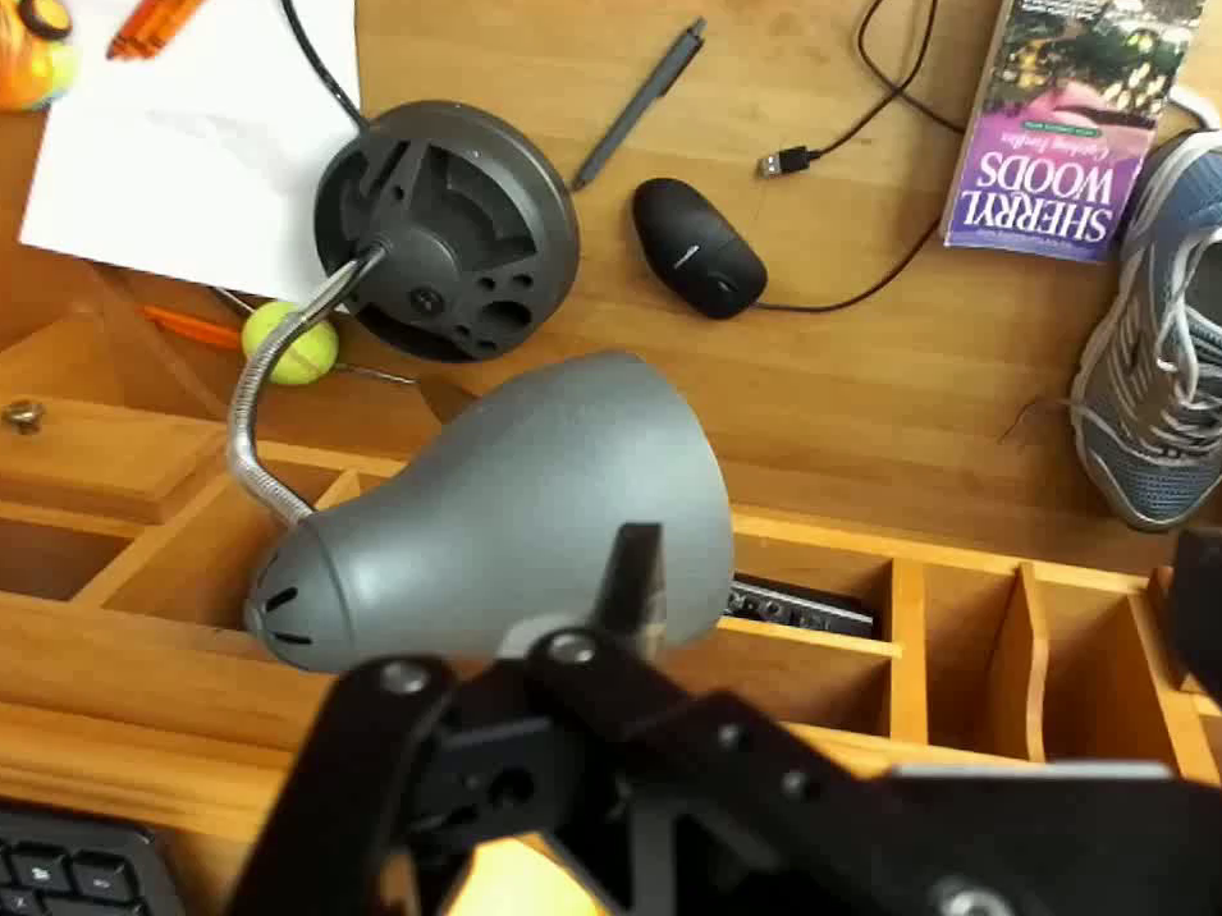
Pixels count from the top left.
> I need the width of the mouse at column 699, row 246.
about 2.4 inches
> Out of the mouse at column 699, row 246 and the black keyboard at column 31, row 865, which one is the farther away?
the mouse
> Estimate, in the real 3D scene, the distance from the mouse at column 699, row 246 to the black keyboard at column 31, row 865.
about 18.2 inches
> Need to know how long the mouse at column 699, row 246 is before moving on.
about 4.2 inches
